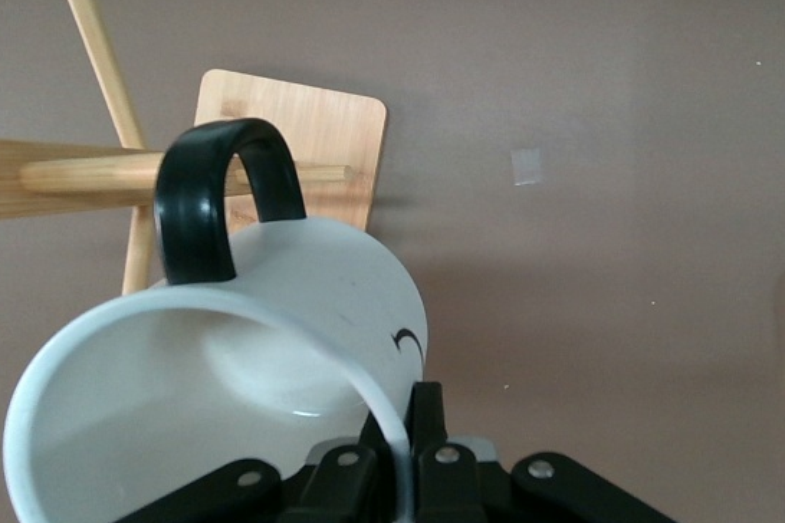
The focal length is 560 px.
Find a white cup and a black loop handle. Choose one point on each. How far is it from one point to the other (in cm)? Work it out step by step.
White cup: at (273, 324), depth ≈ 11.5 cm
Black loop handle: at (193, 168), depth ≈ 11.9 cm
Gap in the image plane ≈ 3.7 cm
Depth gap = 11.9 - 11.5 = 0.4 cm
Total distance = √(gap in the image plane² + depth gap²) = √(3.7² + 0.4²) = 3.7 cm
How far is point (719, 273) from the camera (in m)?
0.484
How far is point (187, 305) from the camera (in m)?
0.114
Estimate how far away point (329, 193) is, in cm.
47.9
